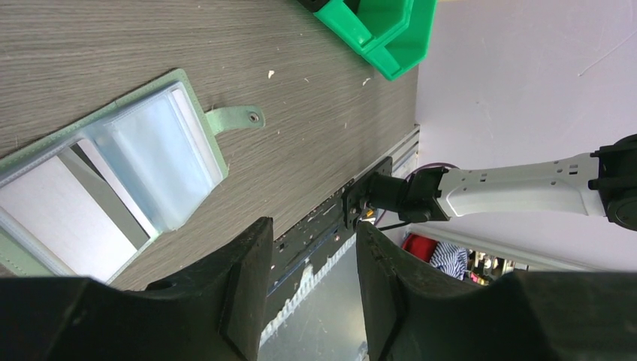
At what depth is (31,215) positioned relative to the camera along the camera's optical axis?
6.92 inches

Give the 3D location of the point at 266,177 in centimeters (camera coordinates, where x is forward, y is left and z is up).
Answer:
(35.9, 5.8, 0.6)

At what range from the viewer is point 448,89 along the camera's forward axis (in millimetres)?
743

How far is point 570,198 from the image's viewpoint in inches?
14.75

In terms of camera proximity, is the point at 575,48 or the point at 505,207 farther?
the point at 575,48

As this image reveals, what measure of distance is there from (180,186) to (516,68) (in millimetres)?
693

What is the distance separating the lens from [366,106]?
1.784 feet

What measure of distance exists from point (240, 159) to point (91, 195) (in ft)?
0.456

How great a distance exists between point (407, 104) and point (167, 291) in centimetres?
72.0

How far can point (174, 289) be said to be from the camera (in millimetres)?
65

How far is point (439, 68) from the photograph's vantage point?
2.411 feet

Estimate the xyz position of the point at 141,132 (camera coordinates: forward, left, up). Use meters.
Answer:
(0.219, 0.120, 0.034)

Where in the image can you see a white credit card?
(52, 219)

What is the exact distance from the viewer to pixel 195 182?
263 millimetres

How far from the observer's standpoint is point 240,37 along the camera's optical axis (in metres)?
0.290

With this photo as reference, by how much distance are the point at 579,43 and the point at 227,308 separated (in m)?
0.772

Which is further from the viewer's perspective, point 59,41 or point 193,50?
point 193,50

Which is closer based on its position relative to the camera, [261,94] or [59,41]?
[59,41]
